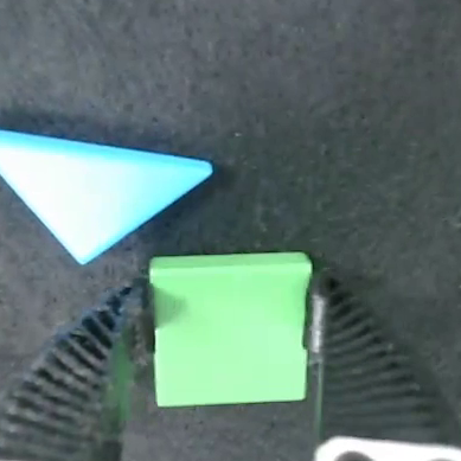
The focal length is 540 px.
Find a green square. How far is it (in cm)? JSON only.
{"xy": [229, 331], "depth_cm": 11.6}
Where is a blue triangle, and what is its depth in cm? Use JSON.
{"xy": [90, 190], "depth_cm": 10.7}
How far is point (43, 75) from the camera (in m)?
0.11
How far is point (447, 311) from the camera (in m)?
0.13
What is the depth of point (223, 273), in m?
0.11
